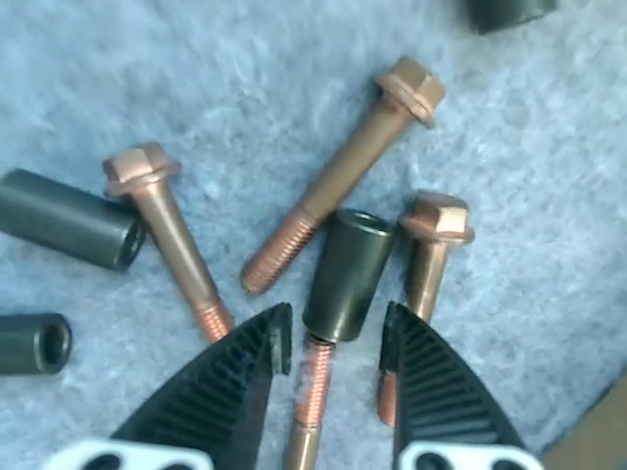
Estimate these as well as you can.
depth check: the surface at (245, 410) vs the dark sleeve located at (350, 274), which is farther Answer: The dark sleeve located at (350, 274).
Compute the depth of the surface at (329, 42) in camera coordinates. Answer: 11.5 cm.
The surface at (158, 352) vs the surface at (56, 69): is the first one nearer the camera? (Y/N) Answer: N.
